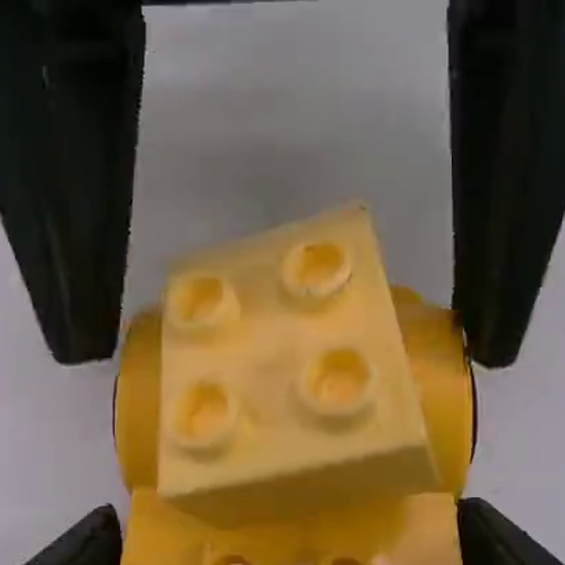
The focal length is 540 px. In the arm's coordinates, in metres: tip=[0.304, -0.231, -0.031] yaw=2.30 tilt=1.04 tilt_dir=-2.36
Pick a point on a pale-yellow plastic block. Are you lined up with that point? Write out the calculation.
Pale-yellow plastic block: at (292, 415)
Going straight down, the gripper lands at: (289, 532)
Offset right in the image ≈ 0.004 m
Offset up in the image ≈ 0.003 m
Image right, in the arm's axes = (cos(yaw), sin(yaw)) = (cos(2.30), sin(2.30)) = (-0.666, 0.746)
Image up, in the arm's axes = (-sin(yaw), cos(yaw)) = (-0.746, -0.666)
Move = offset right × image right + offset up × image up = 0.004 × (-0.666, 0.746) + 0.003 × (-0.746, -0.666) = (-0.005, 0.001) m
Goal = tip + move = (0.304, -0.231) + (-0.005, 0.001) = (0.299, -0.230) m
Length of the move = √((-0.005)² + 0.001²) = 0.005 m
Lined up (within 0.02 m)? 0.005 < 0.02, so yes
